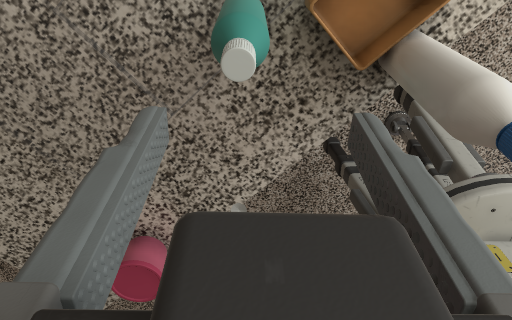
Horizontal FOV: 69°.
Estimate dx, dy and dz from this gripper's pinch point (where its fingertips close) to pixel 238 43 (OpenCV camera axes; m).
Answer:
(-0.015, -0.078, 0.130)

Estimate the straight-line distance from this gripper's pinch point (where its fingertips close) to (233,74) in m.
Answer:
0.141

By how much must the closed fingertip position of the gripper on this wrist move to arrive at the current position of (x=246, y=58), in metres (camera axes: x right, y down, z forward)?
(-0.009, -0.064, 0.123)

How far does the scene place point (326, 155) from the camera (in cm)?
151.1

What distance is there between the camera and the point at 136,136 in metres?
0.136

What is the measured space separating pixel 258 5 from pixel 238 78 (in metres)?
0.161

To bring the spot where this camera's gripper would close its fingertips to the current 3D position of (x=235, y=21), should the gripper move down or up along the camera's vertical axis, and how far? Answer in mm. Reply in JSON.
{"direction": "up", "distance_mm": 107}

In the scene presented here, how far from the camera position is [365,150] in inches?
5.69

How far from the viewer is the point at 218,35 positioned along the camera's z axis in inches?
13.17

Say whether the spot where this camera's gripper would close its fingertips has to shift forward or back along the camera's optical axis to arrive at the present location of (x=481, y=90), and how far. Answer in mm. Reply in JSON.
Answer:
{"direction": "forward", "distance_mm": 146}

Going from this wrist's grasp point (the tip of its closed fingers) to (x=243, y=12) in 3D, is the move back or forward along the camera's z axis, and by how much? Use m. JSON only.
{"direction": "forward", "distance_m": 0.172}

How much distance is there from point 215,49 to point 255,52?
0.135 feet

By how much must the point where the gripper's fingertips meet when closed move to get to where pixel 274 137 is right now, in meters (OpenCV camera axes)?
(0.027, -0.021, 0.422)

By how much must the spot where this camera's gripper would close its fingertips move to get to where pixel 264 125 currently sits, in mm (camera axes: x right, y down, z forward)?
(11, -38, 412)

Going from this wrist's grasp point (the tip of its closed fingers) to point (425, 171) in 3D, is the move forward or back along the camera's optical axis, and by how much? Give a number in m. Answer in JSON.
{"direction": "back", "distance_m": 0.044}

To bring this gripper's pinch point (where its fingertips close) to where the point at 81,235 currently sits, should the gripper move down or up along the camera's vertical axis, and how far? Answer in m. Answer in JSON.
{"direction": "down", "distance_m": 0.033}

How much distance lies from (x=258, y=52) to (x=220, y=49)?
0.110 ft

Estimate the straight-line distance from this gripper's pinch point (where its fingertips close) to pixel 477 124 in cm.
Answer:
23.0

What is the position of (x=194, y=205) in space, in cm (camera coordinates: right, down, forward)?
(-10.7, 7.9, 65.6)

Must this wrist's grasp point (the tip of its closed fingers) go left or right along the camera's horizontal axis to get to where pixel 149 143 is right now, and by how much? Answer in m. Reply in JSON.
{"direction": "left", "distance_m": 0.040}
